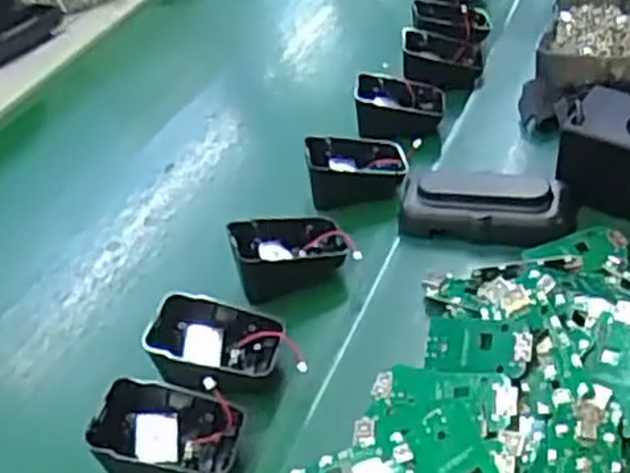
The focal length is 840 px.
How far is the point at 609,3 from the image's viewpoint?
2.190 feet

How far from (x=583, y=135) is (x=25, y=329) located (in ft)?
1.761

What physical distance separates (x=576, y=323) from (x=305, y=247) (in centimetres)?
17.8

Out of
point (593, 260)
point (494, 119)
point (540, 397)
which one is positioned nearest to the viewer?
point (540, 397)

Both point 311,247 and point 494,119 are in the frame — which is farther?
point 494,119

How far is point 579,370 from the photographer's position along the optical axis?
15.54 inches

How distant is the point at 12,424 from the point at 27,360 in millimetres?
62

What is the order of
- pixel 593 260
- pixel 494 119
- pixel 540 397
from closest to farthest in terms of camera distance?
1. pixel 540 397
2. pixel 593 260
3. pixel 494 119

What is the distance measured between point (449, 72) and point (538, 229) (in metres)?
0.209

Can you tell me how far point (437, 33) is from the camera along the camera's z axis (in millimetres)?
701

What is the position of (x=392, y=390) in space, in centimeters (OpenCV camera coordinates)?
(4.0, 7.7, 42.0)

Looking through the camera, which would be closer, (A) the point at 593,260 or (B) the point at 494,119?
(A) the point at 593,260

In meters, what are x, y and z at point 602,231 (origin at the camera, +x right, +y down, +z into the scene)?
(0.178, -0.003, 0.501)

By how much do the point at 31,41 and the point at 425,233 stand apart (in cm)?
52.3

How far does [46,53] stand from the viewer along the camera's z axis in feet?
2.835

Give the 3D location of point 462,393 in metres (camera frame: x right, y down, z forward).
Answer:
(0.073, 0.076, 0.404)

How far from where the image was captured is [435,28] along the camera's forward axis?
0.707 m

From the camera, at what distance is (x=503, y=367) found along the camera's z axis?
15.94 inches

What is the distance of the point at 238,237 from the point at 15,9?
1.820 ft

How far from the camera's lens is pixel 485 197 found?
0.507 meters

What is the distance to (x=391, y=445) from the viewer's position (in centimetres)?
39.3

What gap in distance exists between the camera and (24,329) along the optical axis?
31.17 inches

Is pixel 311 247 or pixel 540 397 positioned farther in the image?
pixel 311 247
